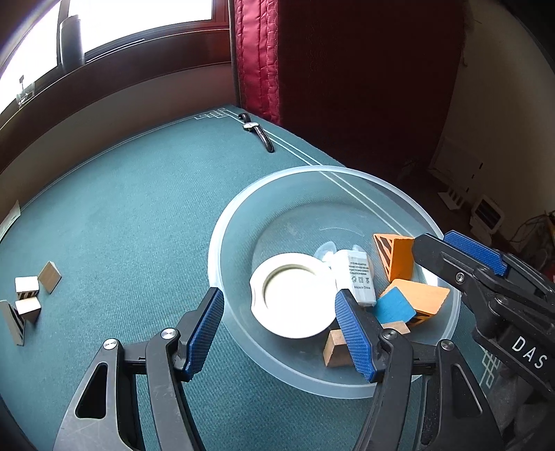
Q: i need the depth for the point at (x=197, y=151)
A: about 31.3 centimetres
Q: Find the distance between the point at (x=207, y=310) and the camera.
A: about 9.3 centimetres
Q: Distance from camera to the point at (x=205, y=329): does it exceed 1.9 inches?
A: yep
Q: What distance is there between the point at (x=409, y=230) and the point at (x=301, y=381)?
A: about 20.4 centimetres
